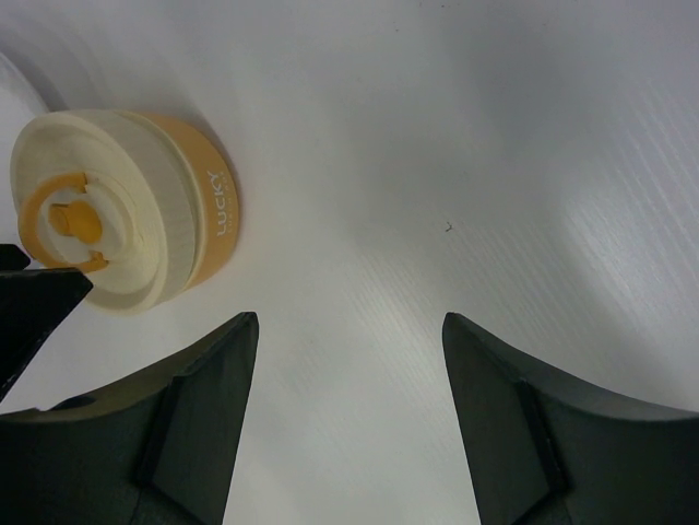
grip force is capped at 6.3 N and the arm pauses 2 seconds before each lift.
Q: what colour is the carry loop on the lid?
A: the carry loop is orange.
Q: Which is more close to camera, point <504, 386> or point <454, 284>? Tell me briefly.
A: It's point <504, 386>.
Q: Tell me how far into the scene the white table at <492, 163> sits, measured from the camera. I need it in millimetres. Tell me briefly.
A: Roughly 217 millimeters from the viewpoint.
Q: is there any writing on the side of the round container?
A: yes, there's white lettering on its side.
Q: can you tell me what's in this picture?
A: a cream and orange lidded container with "lucky" printed on it sits on a white surface, with dark gripper fingers at the bottom and a black object at the left edge.
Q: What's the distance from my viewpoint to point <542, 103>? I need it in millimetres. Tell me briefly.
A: About 203 millimeters.
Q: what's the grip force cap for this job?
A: 6.3 N
